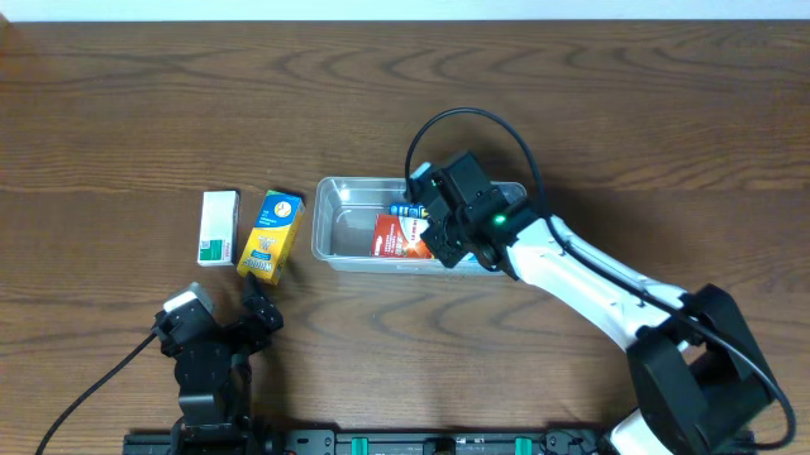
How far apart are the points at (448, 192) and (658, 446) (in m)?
0.34
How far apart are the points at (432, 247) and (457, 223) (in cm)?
6.0
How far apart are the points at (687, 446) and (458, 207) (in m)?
0.34
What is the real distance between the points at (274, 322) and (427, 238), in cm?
22.8
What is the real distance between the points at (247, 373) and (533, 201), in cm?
38.8
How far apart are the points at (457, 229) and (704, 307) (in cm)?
33.5
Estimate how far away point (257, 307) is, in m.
0.72
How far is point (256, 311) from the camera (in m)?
0.72
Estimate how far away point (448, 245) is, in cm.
78.6
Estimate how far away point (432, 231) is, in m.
0.78
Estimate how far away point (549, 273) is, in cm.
56.0
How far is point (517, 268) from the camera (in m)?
0.61
